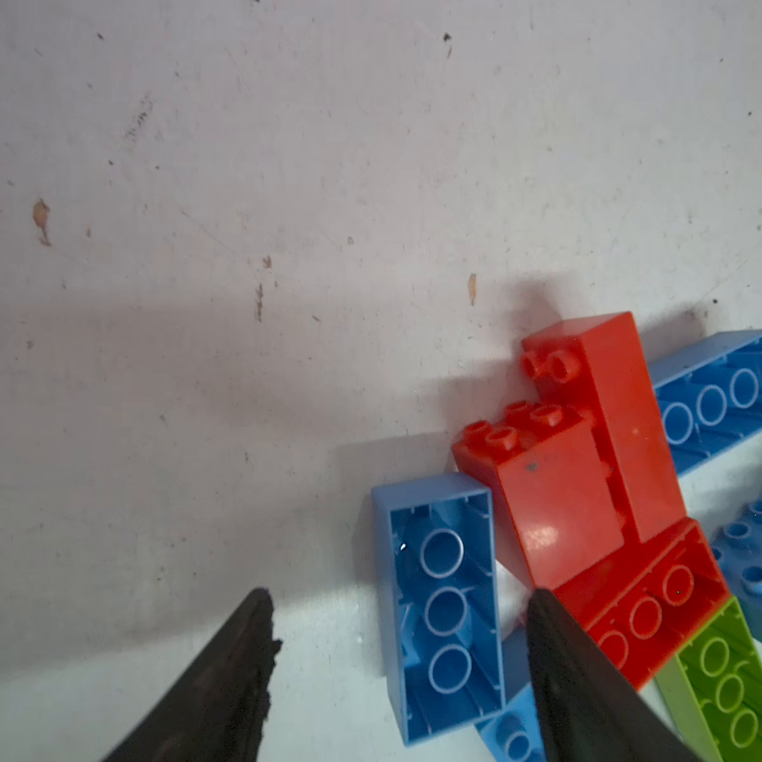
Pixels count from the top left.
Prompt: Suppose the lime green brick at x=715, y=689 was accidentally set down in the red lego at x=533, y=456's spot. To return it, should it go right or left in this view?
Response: Right.

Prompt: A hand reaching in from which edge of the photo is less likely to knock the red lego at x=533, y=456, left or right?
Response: Left.

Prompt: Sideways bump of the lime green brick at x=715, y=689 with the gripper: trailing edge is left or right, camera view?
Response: Left.

